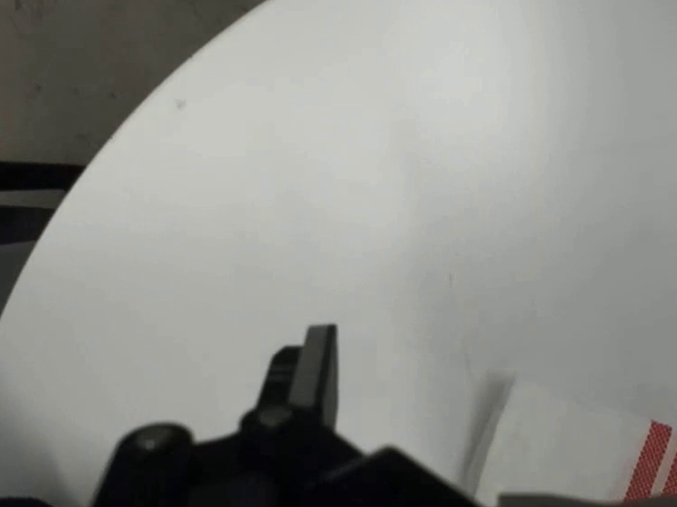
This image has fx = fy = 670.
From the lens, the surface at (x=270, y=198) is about 38.5 cm away.
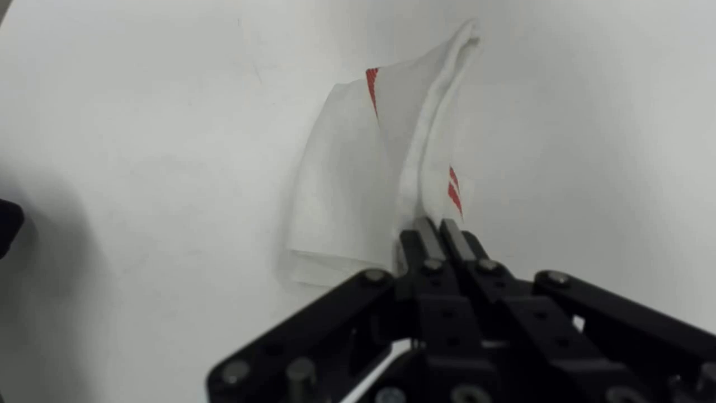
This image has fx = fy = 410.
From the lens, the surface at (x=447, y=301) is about 10.4 cm away.
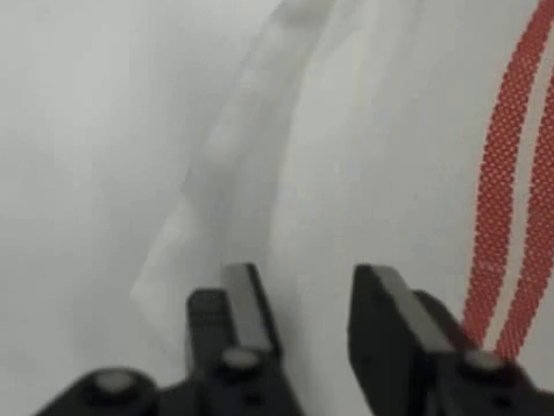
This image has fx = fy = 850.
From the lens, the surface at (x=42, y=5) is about 32.1 cm away.
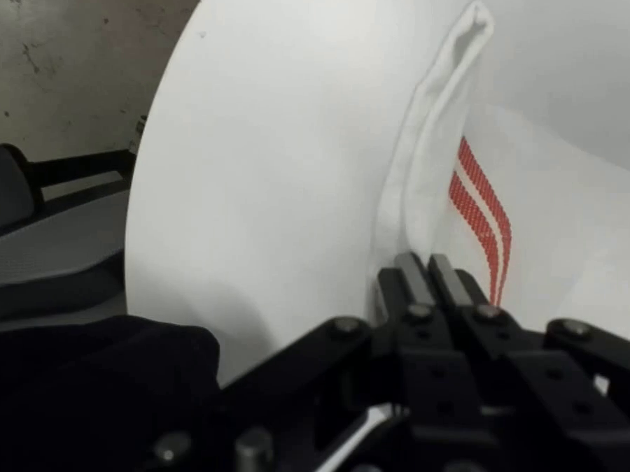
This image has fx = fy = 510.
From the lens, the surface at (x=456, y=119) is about 16.6 cm away.
